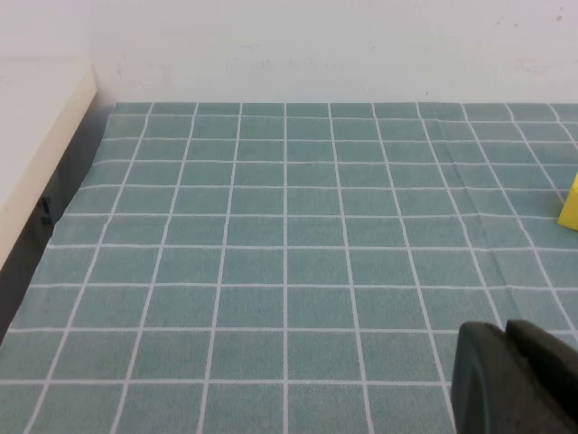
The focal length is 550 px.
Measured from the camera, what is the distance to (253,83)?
0.59 m

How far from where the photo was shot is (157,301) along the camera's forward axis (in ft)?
1.23

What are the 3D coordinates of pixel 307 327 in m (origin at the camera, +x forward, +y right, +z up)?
(0.360, 0.011, -0.069)

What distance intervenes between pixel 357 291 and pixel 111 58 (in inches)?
14.54

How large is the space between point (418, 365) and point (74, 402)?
0.666 feet

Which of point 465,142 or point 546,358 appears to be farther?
point 465,142

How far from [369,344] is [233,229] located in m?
0.15

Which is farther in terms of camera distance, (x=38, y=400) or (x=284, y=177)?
(x=284, y=177)

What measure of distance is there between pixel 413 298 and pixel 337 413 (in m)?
0.11

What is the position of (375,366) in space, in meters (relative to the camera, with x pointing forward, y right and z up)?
(0.338, 0.052, -0.089)

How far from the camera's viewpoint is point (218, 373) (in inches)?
13.03

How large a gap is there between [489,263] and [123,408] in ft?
0.89

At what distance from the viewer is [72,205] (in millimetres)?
453

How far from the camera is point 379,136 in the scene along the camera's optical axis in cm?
55.2

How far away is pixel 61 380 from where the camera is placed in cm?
32.5

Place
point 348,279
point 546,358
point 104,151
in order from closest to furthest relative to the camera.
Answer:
1. point 546,358
2. point 348,279
3. point 104,151

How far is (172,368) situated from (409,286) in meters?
0.17

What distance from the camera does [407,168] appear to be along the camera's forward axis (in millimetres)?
507

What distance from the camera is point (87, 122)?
24.12 inches

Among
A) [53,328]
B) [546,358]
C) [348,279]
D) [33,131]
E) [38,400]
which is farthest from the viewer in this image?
[33,131]

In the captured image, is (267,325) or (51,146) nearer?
(267,325)

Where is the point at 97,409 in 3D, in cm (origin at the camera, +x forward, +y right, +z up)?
(31.1, -10.8, -10.5)

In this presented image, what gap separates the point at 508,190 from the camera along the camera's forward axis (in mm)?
484
